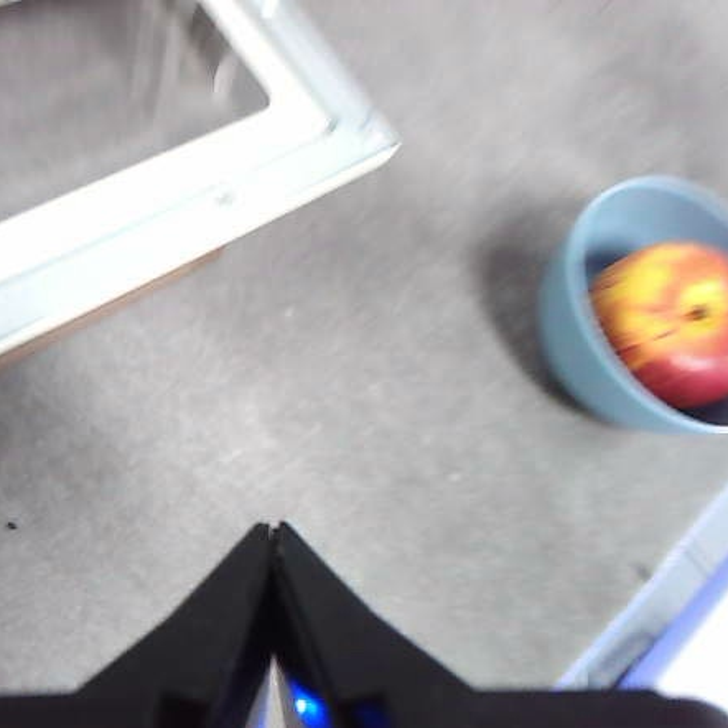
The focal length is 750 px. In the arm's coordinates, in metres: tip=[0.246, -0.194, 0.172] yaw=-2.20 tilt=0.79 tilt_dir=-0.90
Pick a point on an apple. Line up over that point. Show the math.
Apple: pixel (684, 313)
Going straight down, the gripper lands at: (155, 651)
Gap right in the image: about 0.212 m
Gap up in the image: about 0.135 m
Image right, in the arm's axes = (cos(yaw), sin(yaw)) = (cos(-2.20), sin(-2.20)) = (-0.589, -0.808)
Image up, in the arm's axes = (-sin(yaw), cos(yaw)) = (0.808, -0.589)
Move = gap right * image right + gap up * image up = 0.212 * (-0.589, -0.808) + 0.135 * (0.808, -0.589) = (-0.016, -0.251) m
Goal = tip + move = (0.246, -0.194) + (-0.016, -0.251) = (0.230, -0.445) m
Distance to move = sqrt((-0.016)^2 + (-0.251)^2) = 0.252 m
Lined up before moving (within 0.02 m)? 0.252 >= 0.02, so no
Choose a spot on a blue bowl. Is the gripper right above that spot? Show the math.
Blue bowl: pixel (641, 213)
Going straight down, the gripper lands at: (155, 651)
Gap right in the image: about 0.218 m
Gap up in the image: about 0.198 m
Image right, in the arm's axes = (cos(yaw), sin(yaw)) = (cos(-2.20), sin(-2.20)) = (-0.589, -0.808)
Image up, in the arm's axes = (-sin(yaw), cos(yaw)) = (0.808, -0.589)
Move = gap right * image right + gap up * image up = 0.218 * (-0.589, -0.808) + 0.198 * (0.808, -0.589) = (0.032, -0.293) m
Goal = tip + move = (0.246, -0.194) + (0.032, -0.293) = (0.278, -0.487) m
Distance to move = sqrt(0.032^2 + (-0.293)^2) = 0.295 m
Lined up (within 0.02 m)? 0.295 >= 0.02, so no
